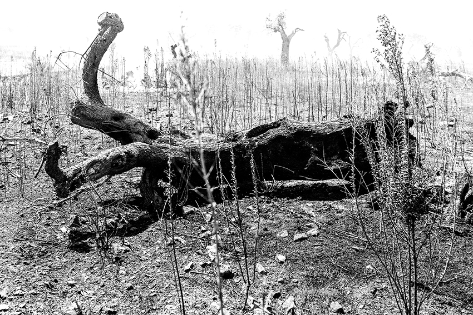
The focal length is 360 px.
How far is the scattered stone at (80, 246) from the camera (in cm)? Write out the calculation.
Edges: (69, 244), (91, 248)
True span: about 17.2 cm
Span in the image = sqrt((91 - 69)^2 + (248 - 244)^2) = 22 px
Depth = focal length * true span / span in the image = 360 * 17.2 / 22 = 281.5 cm
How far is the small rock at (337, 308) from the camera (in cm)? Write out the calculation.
Edges: (329, 308), (343, 308)
True span: about 8.1 cm
Span in the image = 343 - 329 = 14 px
Depth = focal length * true span / span in the image = 360 * 8.1 / 14 = 208.3 cm
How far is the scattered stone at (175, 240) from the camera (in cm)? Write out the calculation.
Edges: (166, 241), (185, 241)
True span: about 15.4 cm
Span in the image = 185 - 166 = 19 px
Depth = focal length * true span / span in the image = 360 * 15.4 / 19 = 291.8 cm
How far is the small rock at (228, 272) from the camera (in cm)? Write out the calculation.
Edges: (220, 272), (234, 272)
True span: about 9.7 cm
Span in the image = 234 - 220 = 14 px
Depth = focal length * true span / span in the image = 360 * 9.7 / 14 = 249.4 cm
